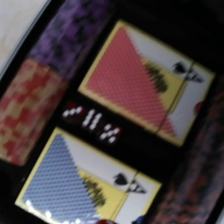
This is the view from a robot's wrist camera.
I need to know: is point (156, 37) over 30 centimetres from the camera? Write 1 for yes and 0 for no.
0
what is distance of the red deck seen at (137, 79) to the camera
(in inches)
7.1 inches
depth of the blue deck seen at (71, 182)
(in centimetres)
16.7 centimetres
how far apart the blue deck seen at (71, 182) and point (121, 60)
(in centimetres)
9.8 centimetres
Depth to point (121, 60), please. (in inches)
7.1 inches
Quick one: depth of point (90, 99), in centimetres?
17.9 centimetres
